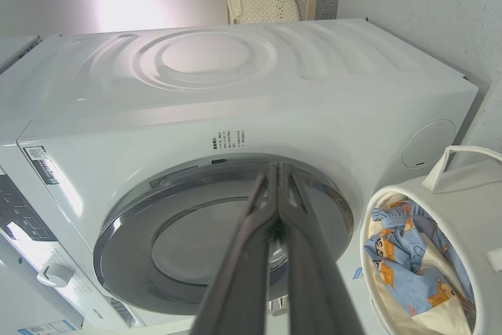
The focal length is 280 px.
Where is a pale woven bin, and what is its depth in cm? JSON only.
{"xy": [256, 5], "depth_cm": 96.5}
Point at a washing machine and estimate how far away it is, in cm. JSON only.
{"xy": [105, 152], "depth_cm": 37.6}
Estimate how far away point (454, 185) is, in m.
0.40
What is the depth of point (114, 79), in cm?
43.2
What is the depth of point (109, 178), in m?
0.40
